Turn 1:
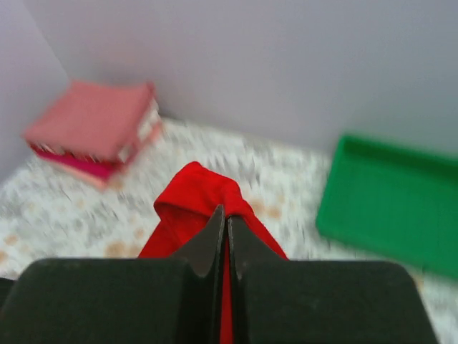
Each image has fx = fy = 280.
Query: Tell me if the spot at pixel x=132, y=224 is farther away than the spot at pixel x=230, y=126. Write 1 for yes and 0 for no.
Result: 0
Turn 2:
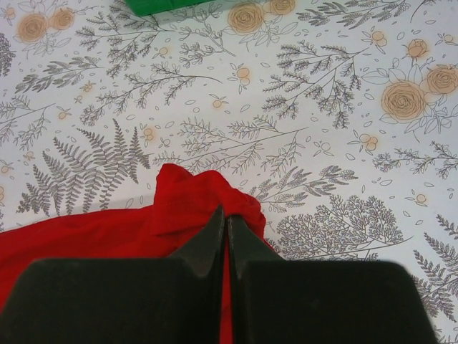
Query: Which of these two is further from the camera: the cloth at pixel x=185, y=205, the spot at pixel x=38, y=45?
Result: The spot at pixel x=38, y=45 is the farther one.
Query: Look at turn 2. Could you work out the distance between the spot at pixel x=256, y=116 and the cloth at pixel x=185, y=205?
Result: ~15.8cm
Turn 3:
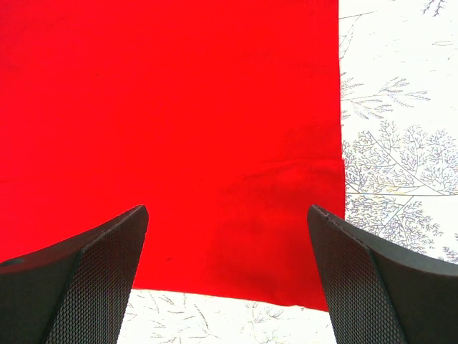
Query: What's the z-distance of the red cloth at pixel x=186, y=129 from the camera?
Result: Around 22.1cm.
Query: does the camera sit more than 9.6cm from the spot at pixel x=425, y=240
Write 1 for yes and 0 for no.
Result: 1
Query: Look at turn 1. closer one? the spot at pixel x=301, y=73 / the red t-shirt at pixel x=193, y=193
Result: The red t-shirt at pixel x=193, y=193.
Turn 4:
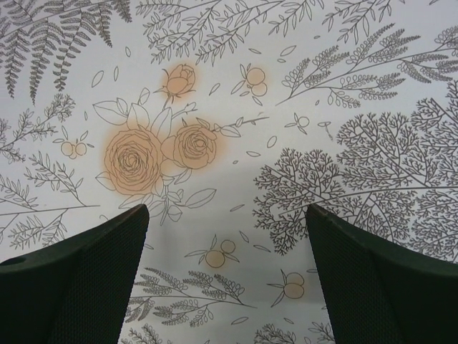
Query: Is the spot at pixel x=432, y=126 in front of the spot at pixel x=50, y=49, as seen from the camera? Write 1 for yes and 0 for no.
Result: 1
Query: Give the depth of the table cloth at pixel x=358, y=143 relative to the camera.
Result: I'd say 14.6cm.
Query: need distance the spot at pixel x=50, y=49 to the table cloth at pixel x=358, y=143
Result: 20.0cm
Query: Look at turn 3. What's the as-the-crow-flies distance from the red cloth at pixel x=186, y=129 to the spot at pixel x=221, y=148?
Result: Best guess: 3.2cm.
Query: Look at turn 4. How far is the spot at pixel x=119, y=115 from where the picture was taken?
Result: 17.4cm.
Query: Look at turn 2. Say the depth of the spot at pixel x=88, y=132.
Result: Close to 30.5cm.
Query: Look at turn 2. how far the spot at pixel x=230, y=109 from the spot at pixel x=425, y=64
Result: Approximately 19.3cm.
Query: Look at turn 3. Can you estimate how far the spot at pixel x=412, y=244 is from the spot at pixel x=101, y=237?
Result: 20.4cm
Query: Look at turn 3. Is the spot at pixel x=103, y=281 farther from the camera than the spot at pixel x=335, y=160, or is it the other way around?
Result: The spot at pixel x=335, y=160 is the farther one.
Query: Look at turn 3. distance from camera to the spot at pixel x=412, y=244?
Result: Around 19.9cm.
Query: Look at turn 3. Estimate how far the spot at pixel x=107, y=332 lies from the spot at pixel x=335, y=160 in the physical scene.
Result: The distance is about 17.0cm.
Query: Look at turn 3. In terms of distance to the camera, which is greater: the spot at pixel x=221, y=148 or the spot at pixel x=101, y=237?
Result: Looks like the spot at pixel x=221, y=148.
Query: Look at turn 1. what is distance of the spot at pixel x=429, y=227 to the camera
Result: It's roughly 51.6cm from the lens.
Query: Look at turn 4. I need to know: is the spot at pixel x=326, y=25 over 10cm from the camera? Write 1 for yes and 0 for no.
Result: 1
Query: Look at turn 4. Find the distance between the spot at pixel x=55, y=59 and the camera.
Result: 18.2cm or so.
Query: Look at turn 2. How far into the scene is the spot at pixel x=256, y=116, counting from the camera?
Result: Roughly 28.2cm.
